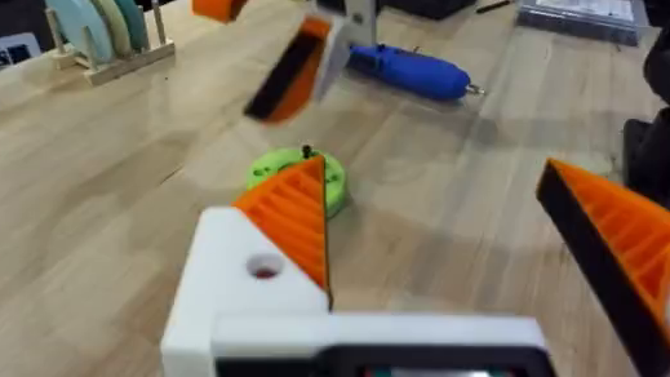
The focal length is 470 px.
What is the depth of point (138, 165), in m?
0.45
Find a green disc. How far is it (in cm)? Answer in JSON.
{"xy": [336, 187], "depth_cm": 40.4}
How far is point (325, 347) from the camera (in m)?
0.09
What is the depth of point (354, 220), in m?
0.40
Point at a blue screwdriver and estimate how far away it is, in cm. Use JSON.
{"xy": [413, 70], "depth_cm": 56.3}
